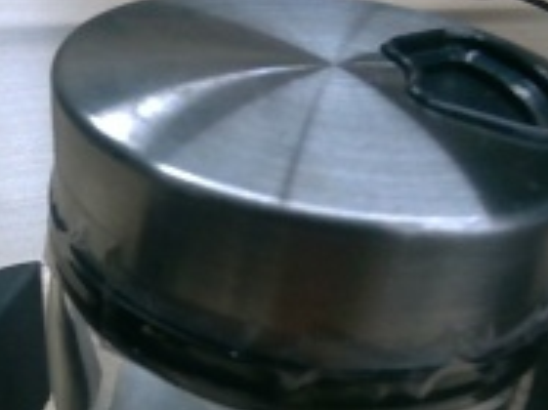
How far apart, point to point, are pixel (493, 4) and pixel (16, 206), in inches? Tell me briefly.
17.8 in or so.
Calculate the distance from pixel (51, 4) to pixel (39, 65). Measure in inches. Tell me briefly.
My estimate is 4.2 in.
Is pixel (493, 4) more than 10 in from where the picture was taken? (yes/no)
yes
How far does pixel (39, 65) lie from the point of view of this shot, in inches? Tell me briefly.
I'd say 13.7 in.
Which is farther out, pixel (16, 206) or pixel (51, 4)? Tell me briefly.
Pixel (51, 4) is further.
